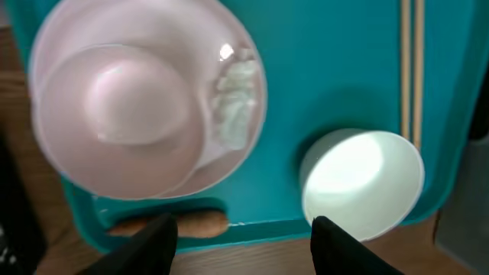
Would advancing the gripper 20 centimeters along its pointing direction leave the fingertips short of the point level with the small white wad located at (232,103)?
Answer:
No
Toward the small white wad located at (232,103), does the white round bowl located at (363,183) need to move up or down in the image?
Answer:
up
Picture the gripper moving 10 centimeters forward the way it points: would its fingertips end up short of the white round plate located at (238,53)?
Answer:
Yes
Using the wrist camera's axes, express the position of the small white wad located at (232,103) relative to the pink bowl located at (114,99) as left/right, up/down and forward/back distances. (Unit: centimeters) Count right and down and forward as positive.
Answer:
(+10.2, +0.4, -0.1)
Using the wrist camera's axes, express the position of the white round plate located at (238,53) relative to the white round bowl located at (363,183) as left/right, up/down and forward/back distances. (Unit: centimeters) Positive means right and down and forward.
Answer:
(-13.8, -12.1, -6.9)
